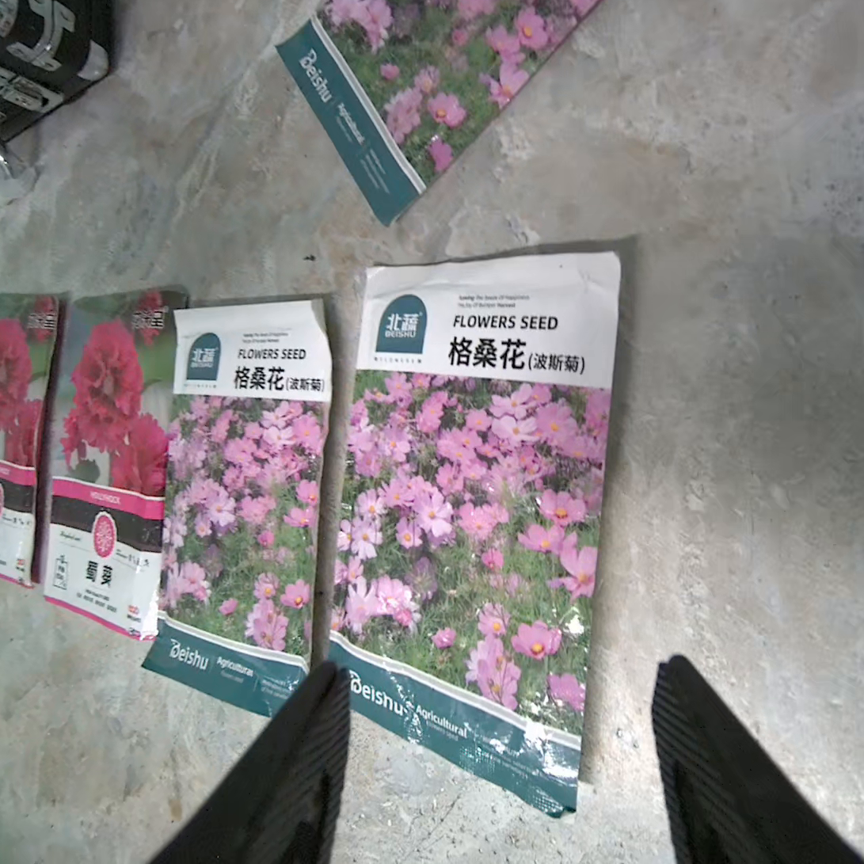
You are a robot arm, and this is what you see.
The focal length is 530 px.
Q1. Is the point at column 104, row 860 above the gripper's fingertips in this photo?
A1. No.

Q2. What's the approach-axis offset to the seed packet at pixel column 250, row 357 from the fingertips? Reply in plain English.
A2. 6.6 in ahead.

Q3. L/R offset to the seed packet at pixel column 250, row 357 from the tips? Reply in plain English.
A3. Roughly 4.5 in to the left for the seed packet at pixel column 250, row 357.

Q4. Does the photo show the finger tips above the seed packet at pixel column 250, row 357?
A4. No.

